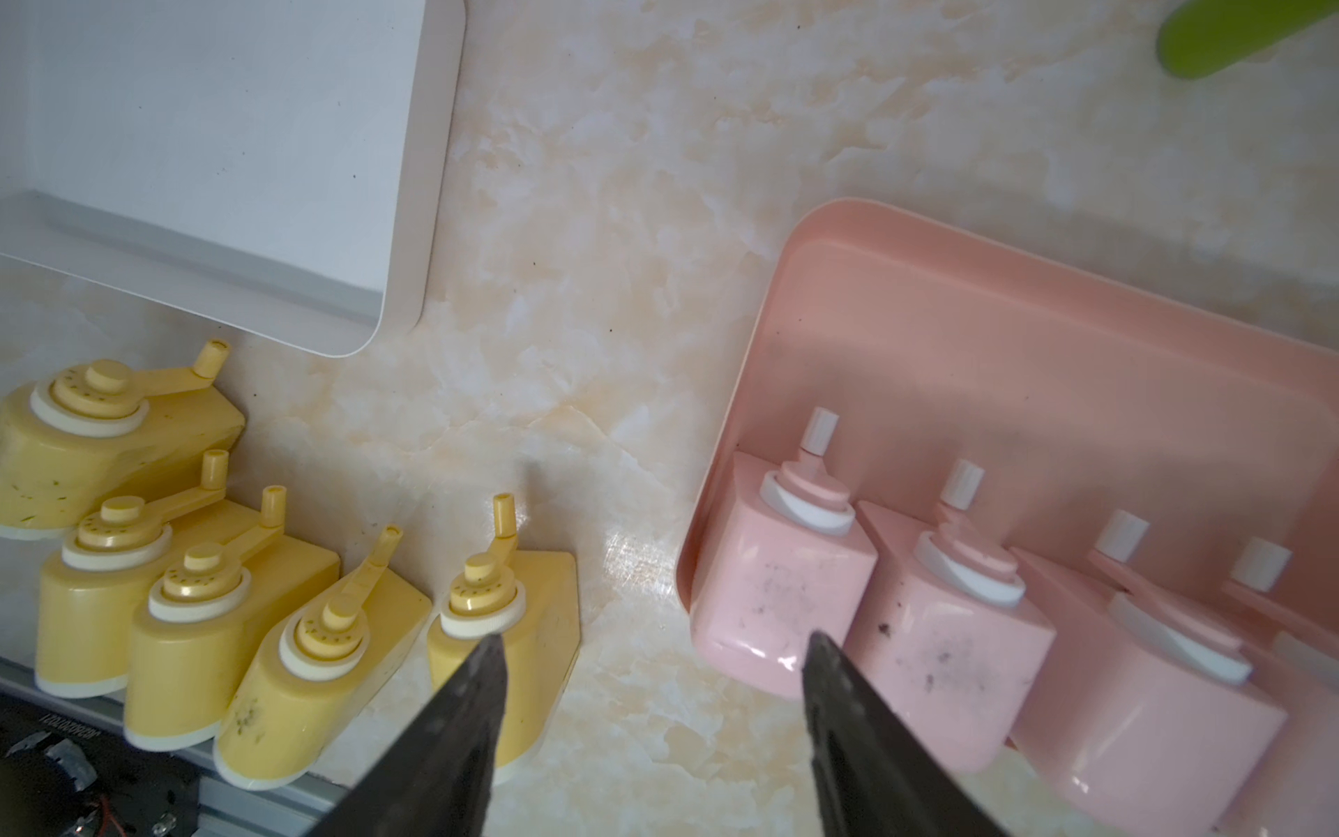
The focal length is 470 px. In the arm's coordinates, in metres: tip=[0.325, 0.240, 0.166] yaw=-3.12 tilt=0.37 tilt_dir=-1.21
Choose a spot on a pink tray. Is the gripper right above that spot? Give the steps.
Pink tray: at (1015, 326)
Going straight down, the gripper lands at: (694, 468)
Error right in the image ≈ 0.148 m
Error up in the image ≈ 0.069 m
Image right, in the arm's axes = (cos(yaw), sin(yaw)) = (cos(-3.12), sin(-3.12)) = (-1.000, -0.022)
Image up, in the arm's axes = (-sin(yaw), cos(yaw)) = (0.022, -1.000)
Move = error right · image right + error up · image up = 0.148 · (-1.000, -0.022) + 0.069 · (0.022, -1.000) = (-0.146, -0.072) m
Target = tip + move = (0.325, 0.240) + (-0.146, -0.072) = (0.179, 0.168) m
Length of the move = √((-0.146)² + (-0.072)²) = 0.163 m
Lined up (within 0.02 m)? 0.163 ≥ 0.02, so no
